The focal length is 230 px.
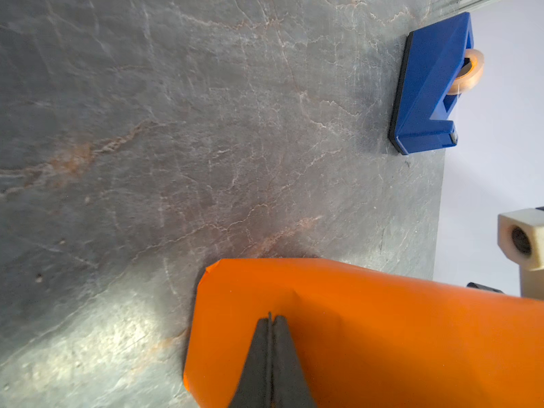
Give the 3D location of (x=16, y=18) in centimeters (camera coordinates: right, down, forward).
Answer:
(-9.2, -6.2, 8.0)

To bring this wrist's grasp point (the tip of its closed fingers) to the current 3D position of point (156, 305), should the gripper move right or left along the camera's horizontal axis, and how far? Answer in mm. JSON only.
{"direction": "left", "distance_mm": 60}

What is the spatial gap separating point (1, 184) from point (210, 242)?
9.1 cm

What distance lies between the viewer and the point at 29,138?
85 mm

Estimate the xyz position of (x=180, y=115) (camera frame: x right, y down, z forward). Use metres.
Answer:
(-0.050, -0.045, 0.123)

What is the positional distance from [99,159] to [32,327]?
69 mm

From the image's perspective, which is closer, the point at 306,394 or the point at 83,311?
the point at 306,394

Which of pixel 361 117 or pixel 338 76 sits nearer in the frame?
pixel 338 76

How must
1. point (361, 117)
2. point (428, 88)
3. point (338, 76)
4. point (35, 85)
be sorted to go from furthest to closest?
1. point (428, 88)
2. point (361, 117)
3. point (338, 76)
4. point (35, 85)

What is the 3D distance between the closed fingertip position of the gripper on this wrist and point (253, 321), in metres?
0.014

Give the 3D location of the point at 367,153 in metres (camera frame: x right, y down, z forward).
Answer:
(0.113, -0.056, 0.276)

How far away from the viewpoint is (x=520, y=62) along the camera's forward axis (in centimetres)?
49.9

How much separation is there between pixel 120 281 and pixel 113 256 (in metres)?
0.013

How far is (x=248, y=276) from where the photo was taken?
121mm

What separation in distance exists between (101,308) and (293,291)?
91 mm

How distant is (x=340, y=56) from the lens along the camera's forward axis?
0.220 metres

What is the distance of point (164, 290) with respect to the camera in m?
0.127

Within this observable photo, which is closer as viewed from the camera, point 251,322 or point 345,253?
point 251,322

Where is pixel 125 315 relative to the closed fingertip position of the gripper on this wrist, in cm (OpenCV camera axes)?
(-7.1, 0.3, 2.0)

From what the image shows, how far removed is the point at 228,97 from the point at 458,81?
30.7 centimetres

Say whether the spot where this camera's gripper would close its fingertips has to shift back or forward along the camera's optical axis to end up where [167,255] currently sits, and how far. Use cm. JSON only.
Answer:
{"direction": "forward", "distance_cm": 3.1}

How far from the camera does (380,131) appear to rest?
0.972 ft

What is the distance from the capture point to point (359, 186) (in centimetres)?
27.1

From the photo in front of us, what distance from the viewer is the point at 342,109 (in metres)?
0.231

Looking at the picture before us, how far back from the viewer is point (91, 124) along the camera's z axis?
98mm

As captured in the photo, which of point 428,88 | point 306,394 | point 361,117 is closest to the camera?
point 306,394

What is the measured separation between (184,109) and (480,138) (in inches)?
26.68
